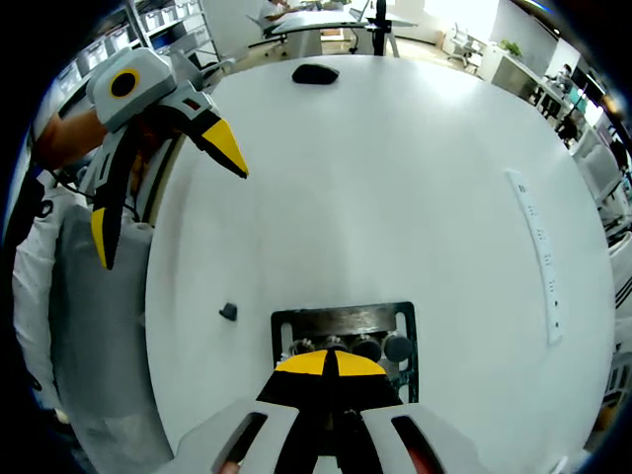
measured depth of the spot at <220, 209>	24.0 cm
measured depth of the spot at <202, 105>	11.1 cm
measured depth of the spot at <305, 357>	9.1 cm
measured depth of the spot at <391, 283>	20.1 cm
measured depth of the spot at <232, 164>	12.7 cm
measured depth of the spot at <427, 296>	19.5 cm
